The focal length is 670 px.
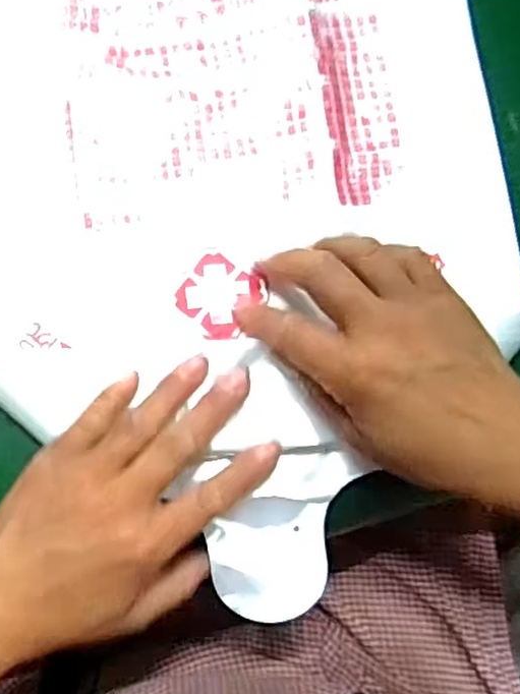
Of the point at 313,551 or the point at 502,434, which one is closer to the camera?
the point at 502,434

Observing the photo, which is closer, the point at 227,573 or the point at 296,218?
the point at 227,573

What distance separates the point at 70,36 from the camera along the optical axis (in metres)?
0.362

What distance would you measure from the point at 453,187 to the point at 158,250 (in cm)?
15.5

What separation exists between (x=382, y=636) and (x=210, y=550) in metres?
0.160

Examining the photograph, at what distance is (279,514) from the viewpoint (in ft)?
1.080

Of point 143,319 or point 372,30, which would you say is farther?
point 372,30

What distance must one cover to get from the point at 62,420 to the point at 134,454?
4.4 centimetres

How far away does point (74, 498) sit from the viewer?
29.1 cm

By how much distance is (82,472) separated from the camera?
296 mm

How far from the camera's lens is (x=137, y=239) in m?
0.349

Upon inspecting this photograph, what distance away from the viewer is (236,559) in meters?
0.318

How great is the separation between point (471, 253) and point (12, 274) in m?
0.237

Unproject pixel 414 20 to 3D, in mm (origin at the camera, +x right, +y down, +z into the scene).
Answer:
(80, -175, 384)

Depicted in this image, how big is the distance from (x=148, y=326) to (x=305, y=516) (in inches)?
4.88

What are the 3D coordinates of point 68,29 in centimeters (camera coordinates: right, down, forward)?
(-10.7, -17.4, 36.3)

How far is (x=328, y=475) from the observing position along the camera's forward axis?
335mm

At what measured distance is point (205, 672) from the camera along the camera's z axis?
0.416 m

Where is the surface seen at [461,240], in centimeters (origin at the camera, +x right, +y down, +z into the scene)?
(9.9, -5.3, 36.1)

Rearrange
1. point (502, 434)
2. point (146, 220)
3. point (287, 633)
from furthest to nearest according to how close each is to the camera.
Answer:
1. point (287, 633)
2. point (146, 220)
3. point (502, 434)

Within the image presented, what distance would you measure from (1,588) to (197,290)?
0.568 ft

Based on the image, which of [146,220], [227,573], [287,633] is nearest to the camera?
[227,573]

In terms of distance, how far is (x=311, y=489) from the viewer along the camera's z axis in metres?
0.332
